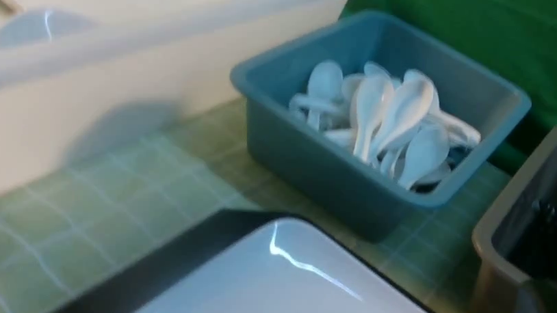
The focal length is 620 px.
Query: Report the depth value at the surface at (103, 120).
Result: 541 mm
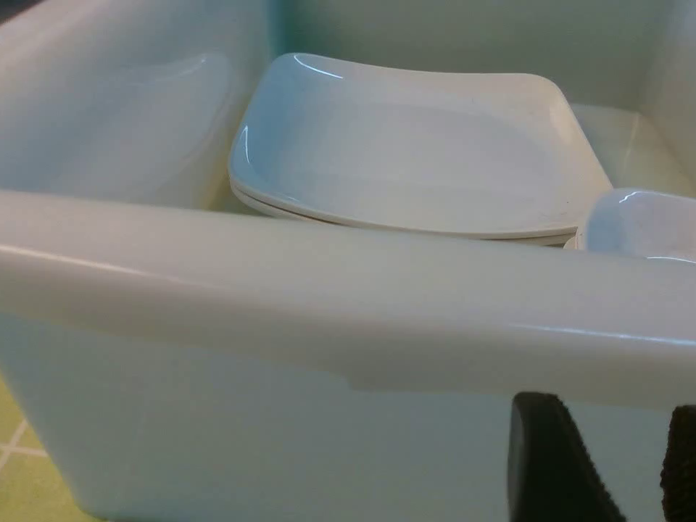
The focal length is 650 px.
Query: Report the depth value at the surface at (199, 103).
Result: 386 mm
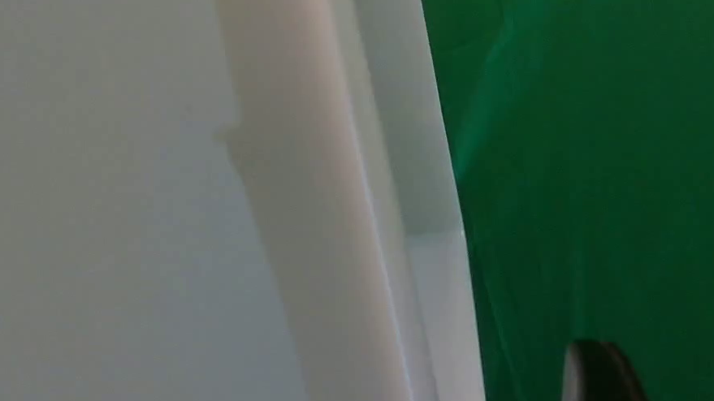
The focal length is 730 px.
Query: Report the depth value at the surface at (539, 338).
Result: 735 mm
